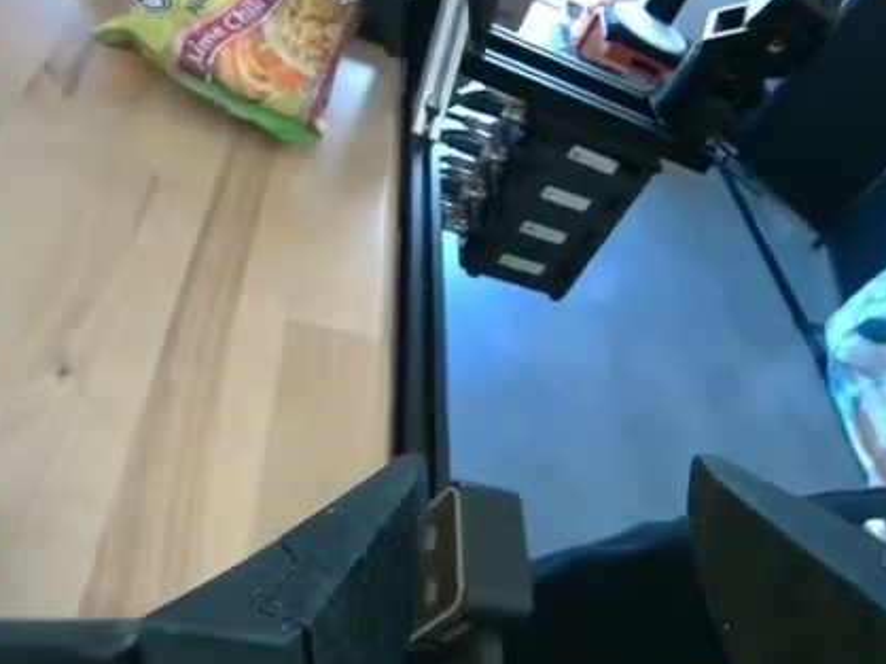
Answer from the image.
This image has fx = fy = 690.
Is the packet to your left, gripper-wise?
=> Yep
Using the camera on the wrist, should the hand be nudged up or down to point right at the packet?
=> Up
Along the tool's pointing axis, how far past the tip is the packet? Report lengths in cm. A rough figure will do.
=> Approximately 31 centimetres
